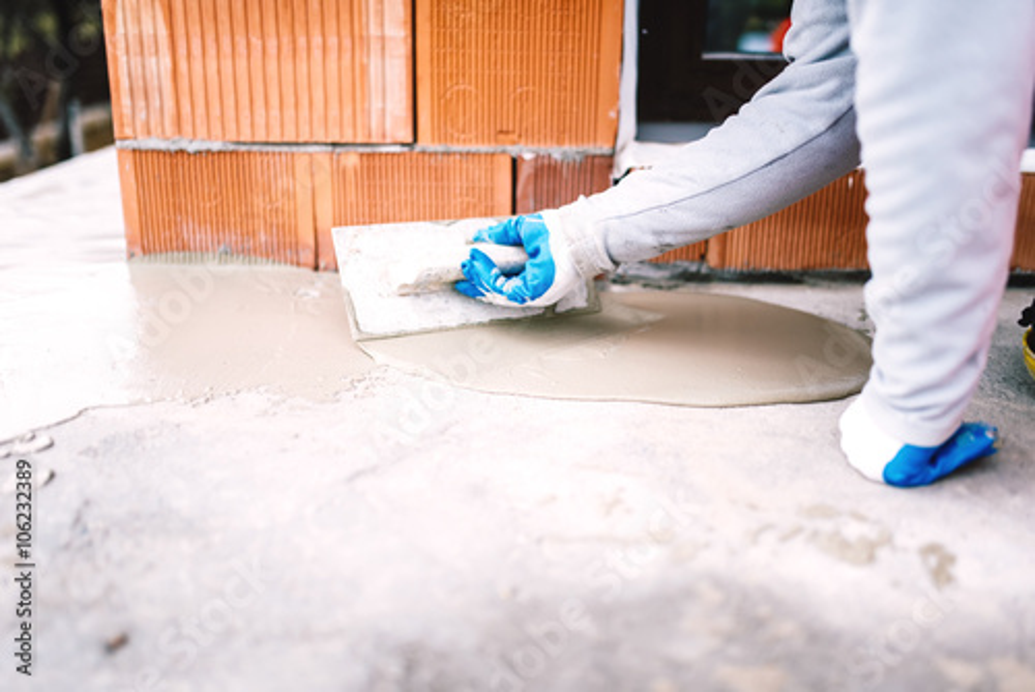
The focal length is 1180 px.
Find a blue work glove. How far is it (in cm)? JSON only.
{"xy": [905, 456], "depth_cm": 97.1}
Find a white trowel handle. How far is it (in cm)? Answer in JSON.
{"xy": [450, 268], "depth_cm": 124.0}
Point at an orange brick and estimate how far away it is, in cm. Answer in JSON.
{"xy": [220, 204], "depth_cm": 142.7}
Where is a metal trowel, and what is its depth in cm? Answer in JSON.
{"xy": [427, 278], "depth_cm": 124.1}
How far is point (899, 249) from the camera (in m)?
0.938
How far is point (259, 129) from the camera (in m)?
1.399
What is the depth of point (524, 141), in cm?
142.4
